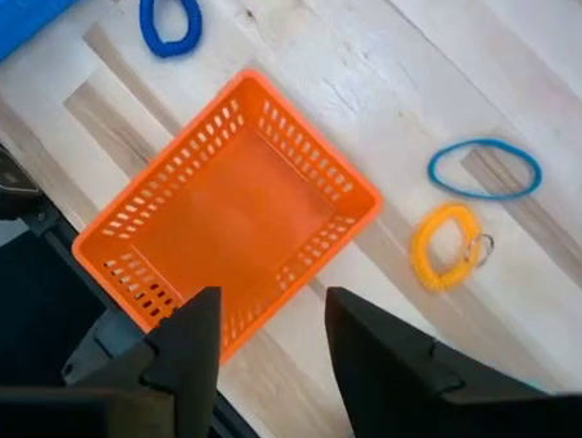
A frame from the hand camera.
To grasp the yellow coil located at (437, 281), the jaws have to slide right.
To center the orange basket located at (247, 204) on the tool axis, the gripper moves 0.1 inches to the left and 1.3 inches down.
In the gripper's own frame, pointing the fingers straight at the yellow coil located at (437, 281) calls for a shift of 5.0 inches to the right and 3.1 inches down.
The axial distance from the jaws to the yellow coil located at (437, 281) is 6.4 inches.
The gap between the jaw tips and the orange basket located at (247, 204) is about 7.7 inches.
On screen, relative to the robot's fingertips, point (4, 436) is lower.
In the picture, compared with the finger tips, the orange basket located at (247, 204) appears higher.
